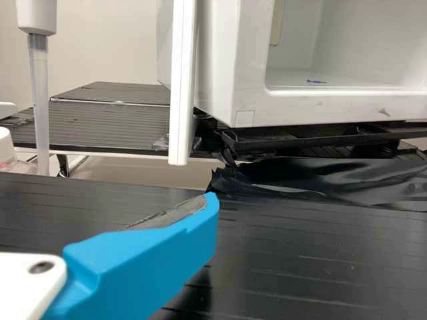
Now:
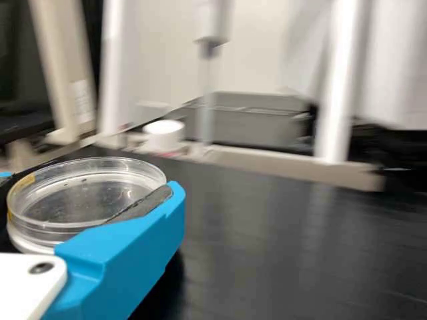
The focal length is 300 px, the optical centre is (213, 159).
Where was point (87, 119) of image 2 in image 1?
out of view
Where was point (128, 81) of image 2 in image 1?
out of view
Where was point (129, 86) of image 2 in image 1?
out of view
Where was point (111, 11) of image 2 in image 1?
out of view
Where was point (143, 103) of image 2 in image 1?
out of view
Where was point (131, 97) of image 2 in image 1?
out of view
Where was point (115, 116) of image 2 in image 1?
out of view
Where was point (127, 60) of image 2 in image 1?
out of view
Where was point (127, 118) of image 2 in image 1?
out of view
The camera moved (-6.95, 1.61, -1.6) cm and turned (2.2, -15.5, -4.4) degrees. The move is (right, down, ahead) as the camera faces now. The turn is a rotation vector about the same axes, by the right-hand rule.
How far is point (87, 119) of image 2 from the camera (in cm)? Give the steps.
Match in image 1: out of view, so can't triangulate
Depth ≈ 43.3 cm
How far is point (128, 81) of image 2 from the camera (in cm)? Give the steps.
Match in image 1: out of view, so can't triangulate
Depth ≈ 45.4 cm
